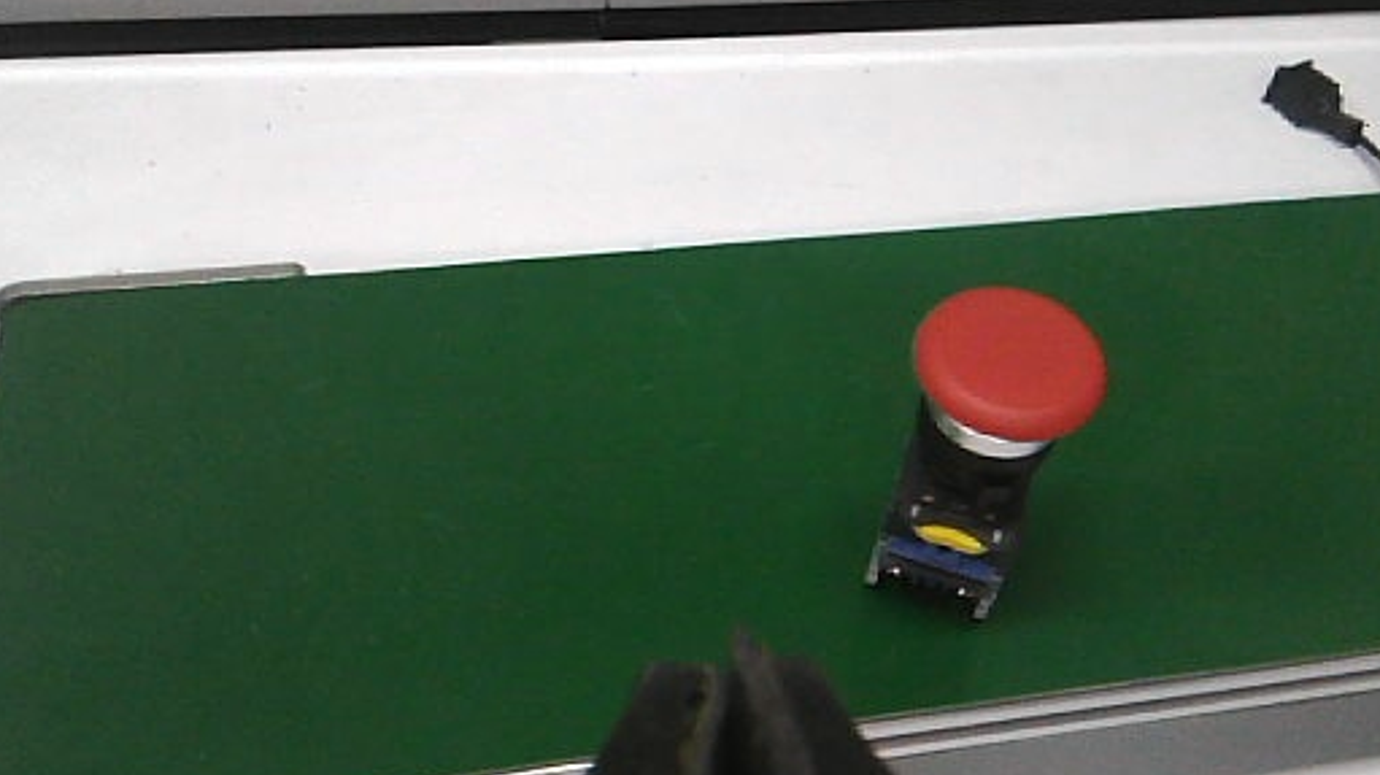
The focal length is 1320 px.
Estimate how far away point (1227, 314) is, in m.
0.377
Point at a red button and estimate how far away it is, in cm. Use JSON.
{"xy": [1008, 363], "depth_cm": 25.3}
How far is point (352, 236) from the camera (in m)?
0.460
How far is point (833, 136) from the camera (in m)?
0.511
